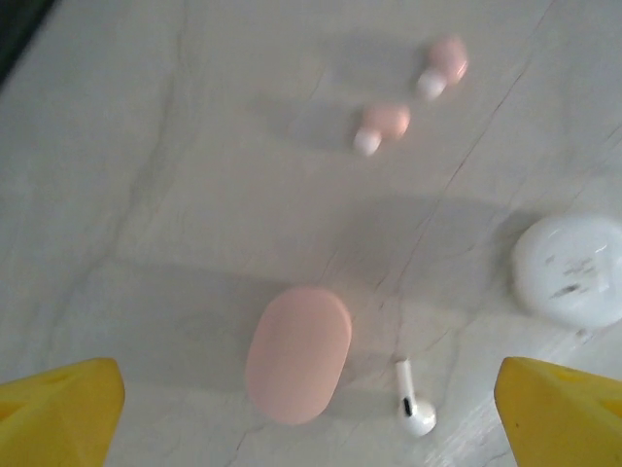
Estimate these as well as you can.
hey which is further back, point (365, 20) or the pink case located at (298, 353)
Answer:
point (365, 20)
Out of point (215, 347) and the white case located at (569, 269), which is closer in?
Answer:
the white case located at (569, 269)
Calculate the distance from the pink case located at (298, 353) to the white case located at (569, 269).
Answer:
~0.115 meters
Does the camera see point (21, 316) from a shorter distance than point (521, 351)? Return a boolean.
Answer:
false
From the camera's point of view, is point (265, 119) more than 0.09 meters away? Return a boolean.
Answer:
true
